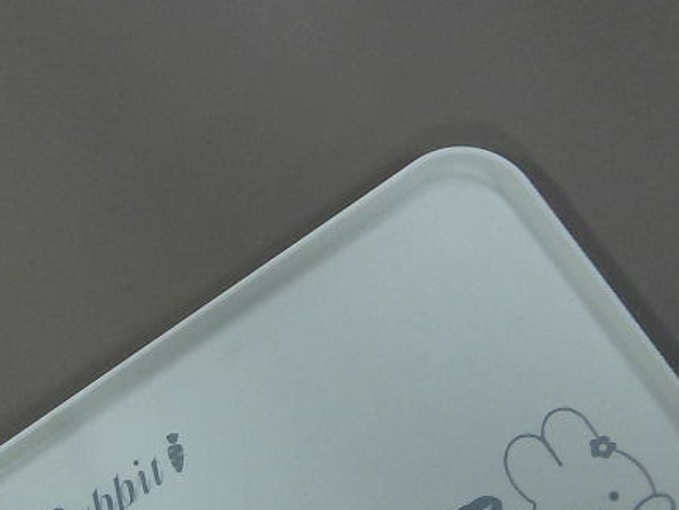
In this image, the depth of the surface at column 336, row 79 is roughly 33.3 centimetres.
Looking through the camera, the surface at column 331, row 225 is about 32.0 centimetres away.
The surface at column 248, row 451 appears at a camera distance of 31.5 centimetres.
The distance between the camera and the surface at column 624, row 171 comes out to 33.1 centimetres.
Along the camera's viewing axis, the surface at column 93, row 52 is 33.3 centimetres out.
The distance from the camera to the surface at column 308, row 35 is 33.4 centimetres.
